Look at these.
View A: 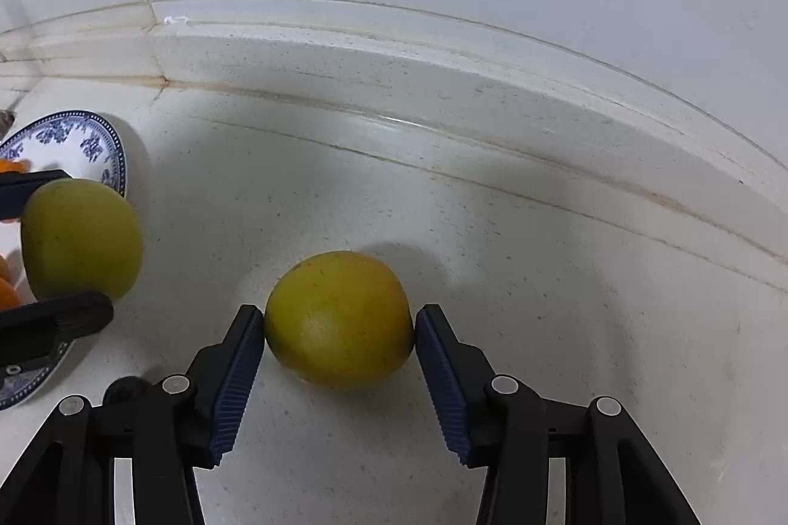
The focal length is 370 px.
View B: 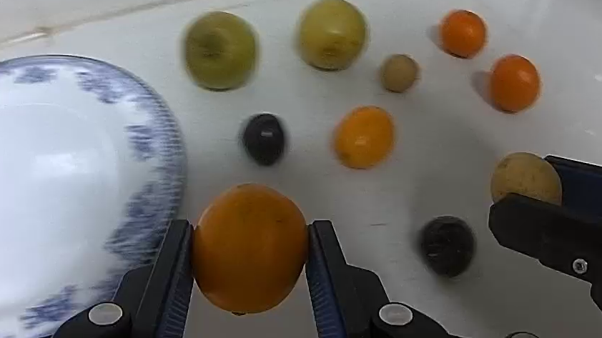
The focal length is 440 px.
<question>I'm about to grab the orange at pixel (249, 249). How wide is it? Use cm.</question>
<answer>2.9</answer>
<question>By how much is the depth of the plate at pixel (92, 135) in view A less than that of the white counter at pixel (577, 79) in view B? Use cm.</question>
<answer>11.2</answer>
